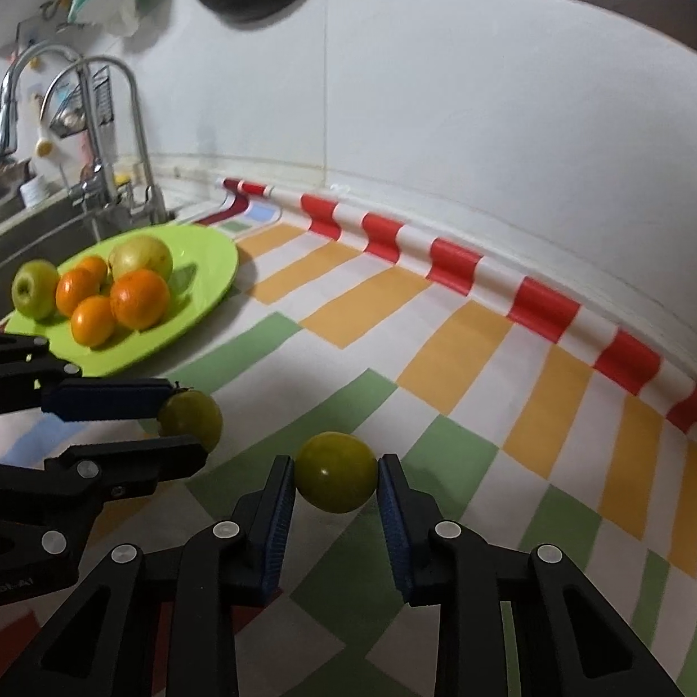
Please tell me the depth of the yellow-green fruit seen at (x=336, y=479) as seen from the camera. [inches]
Approximately 4.2 inches.
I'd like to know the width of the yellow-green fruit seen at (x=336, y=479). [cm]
Approximately 2.8 centimetres.
